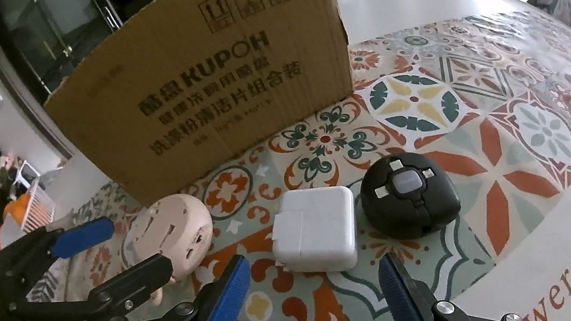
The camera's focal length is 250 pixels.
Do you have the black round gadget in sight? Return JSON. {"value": true}
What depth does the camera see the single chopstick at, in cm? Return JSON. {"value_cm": null}
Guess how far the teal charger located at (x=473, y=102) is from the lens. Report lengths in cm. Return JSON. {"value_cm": null}
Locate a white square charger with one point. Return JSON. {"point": [316, 229]}
